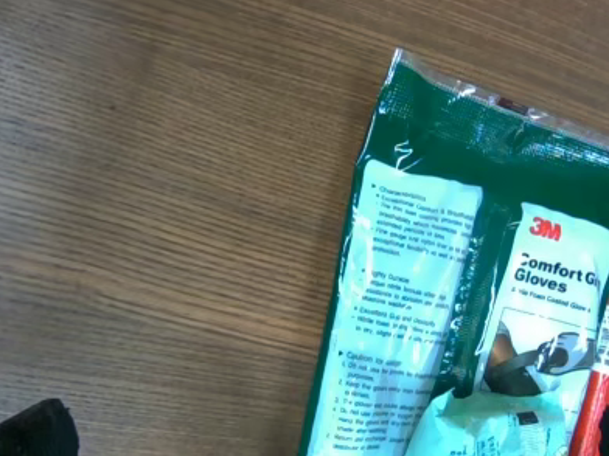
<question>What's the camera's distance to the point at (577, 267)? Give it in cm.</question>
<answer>21.3 centimetres.</answer>
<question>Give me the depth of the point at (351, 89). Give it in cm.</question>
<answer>21.2 centimetres.</answer>
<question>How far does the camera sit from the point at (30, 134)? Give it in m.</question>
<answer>0.189 metres.</answer>
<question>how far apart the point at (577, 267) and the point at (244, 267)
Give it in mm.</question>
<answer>144 millimetres.</answer>
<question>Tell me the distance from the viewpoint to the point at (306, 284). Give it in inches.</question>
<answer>8.1 inches.</answer>
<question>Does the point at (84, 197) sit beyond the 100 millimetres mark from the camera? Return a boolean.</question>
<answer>True</answer>
